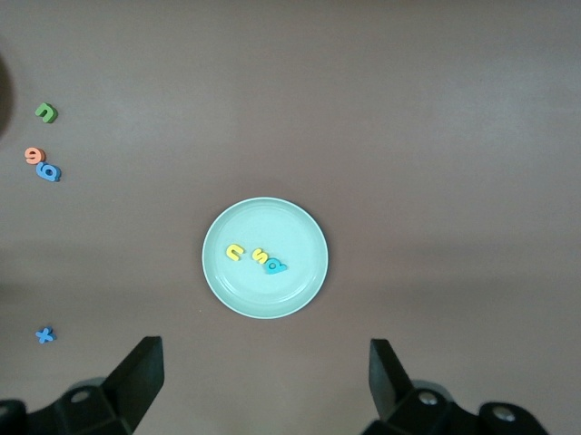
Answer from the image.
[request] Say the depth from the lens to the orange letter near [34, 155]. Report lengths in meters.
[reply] about 0.550 meters
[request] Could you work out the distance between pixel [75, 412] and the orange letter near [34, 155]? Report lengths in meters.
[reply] about 0.590 meters
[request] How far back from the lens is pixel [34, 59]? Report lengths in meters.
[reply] about 0.535 meters
